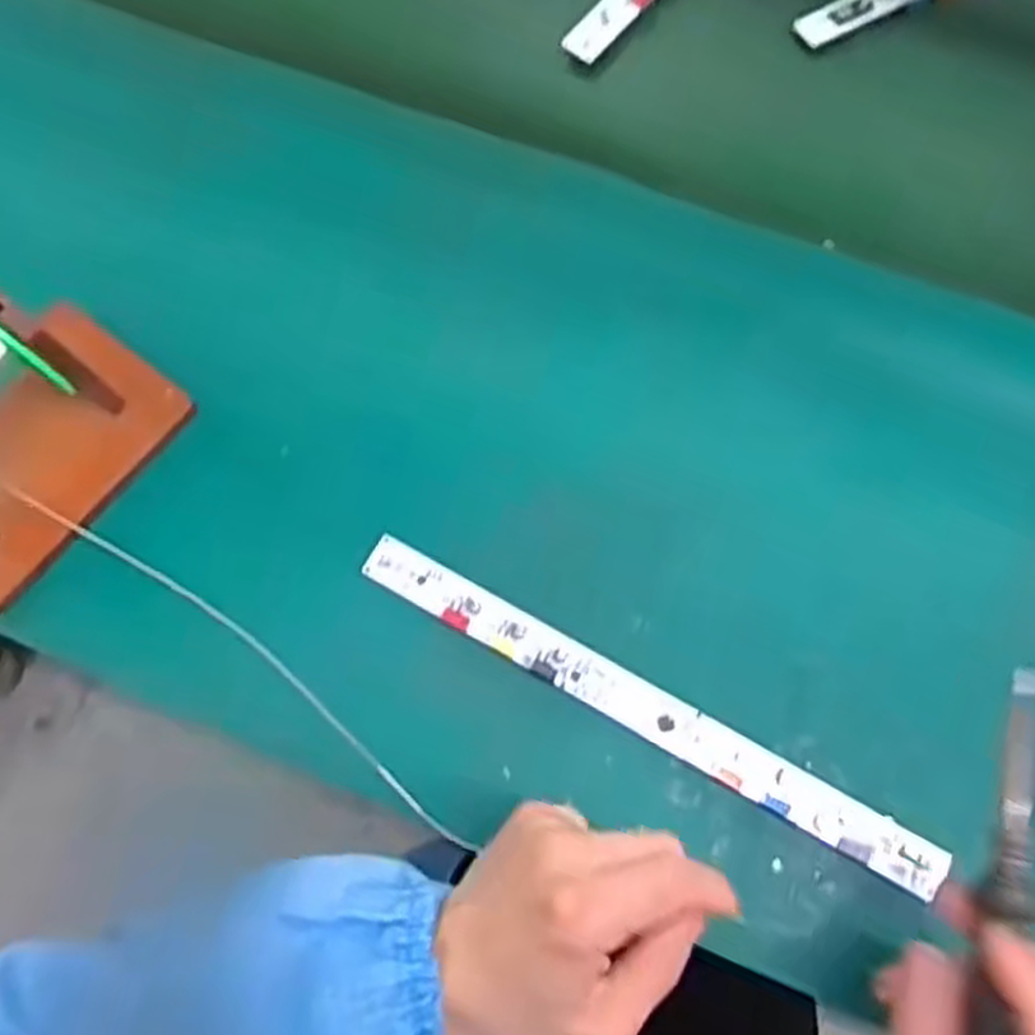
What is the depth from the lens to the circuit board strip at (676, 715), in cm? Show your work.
Edge pixels: (372, 549), (942, 881)
Real span across the line of sight ~ 29.7 cm
Span in pixels = sqrt((942 - 372)**2 + (881 - 549)**2) = 660 px
Focal length ~ 1010 px
Depth = focal length * real span / span in pixels = 1010 * 29.7 / 660 = 45.5 cm
